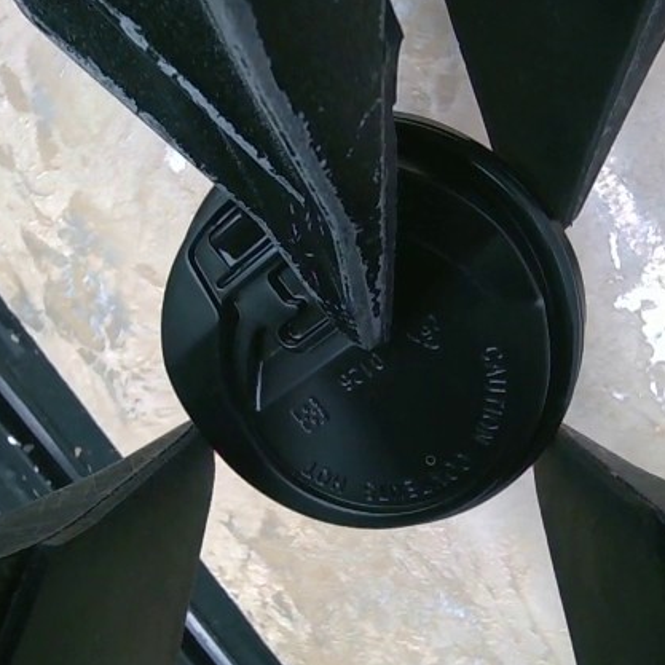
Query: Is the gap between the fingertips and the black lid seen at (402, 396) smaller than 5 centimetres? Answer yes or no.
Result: yes
